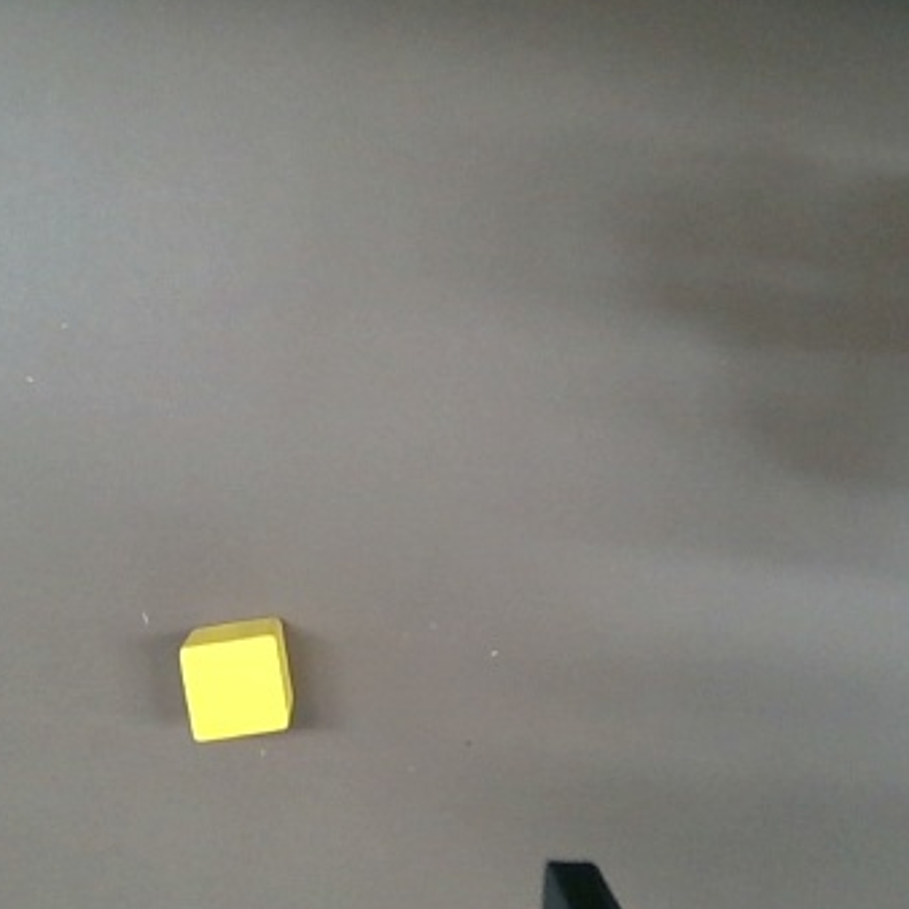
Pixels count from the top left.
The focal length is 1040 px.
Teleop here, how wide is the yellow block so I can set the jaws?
2.1 inches
